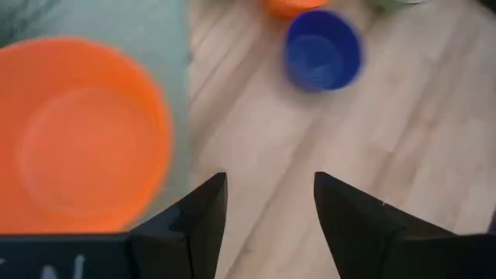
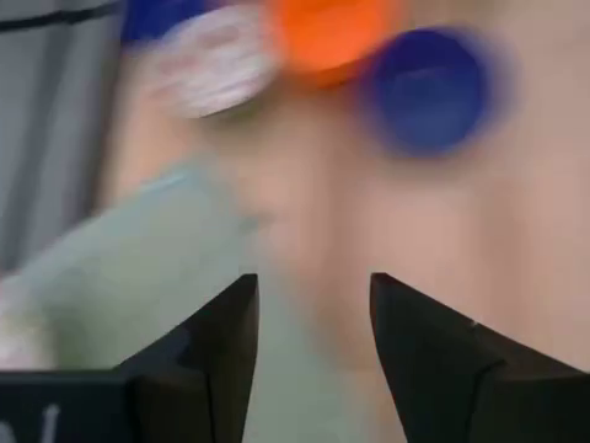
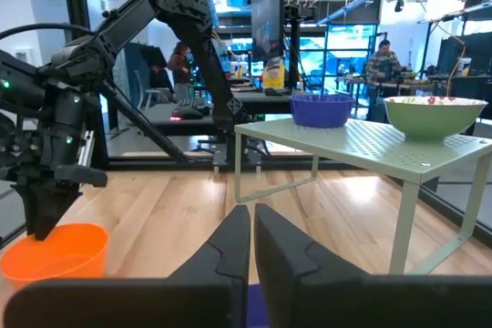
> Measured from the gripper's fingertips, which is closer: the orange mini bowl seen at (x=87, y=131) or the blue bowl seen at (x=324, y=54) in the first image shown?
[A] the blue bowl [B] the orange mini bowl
B
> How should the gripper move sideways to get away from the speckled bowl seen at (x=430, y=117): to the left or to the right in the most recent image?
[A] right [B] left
B
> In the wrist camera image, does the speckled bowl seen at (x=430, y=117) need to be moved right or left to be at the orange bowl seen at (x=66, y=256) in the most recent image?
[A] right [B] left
B
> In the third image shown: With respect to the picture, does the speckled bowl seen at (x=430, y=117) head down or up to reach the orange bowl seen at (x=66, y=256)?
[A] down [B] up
A
